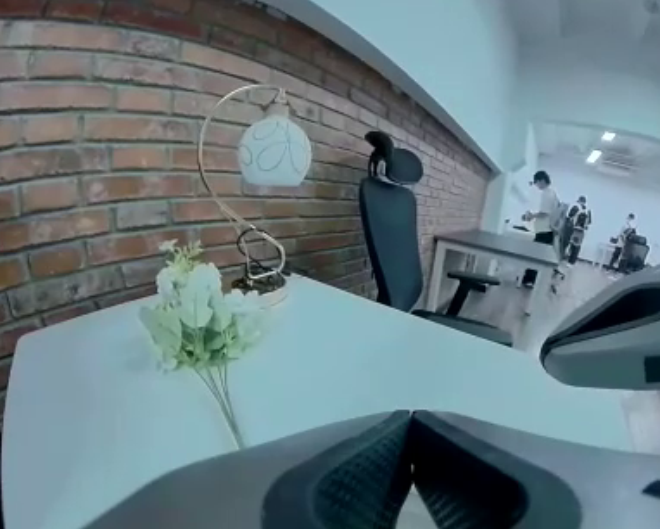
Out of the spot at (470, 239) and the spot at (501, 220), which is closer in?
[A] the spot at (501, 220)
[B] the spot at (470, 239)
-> [B]
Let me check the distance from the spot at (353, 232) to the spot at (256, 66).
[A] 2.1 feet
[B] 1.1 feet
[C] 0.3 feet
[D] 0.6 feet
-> [A]
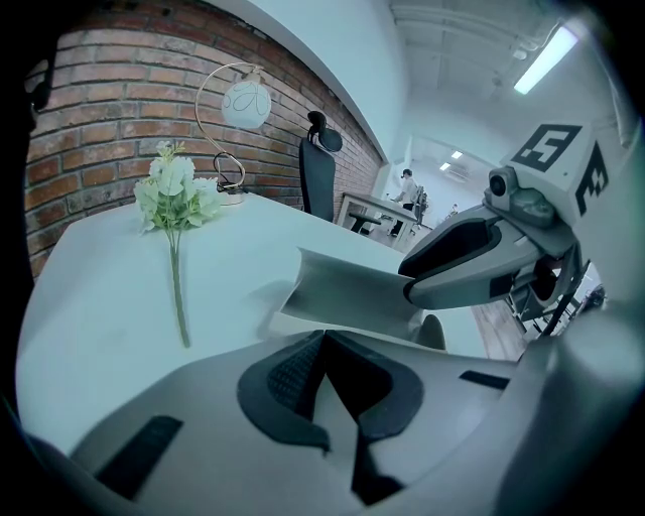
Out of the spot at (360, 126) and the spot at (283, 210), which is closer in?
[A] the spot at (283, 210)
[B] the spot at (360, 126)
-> [A]
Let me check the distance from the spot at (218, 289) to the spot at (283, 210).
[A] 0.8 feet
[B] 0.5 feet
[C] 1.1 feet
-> [C]
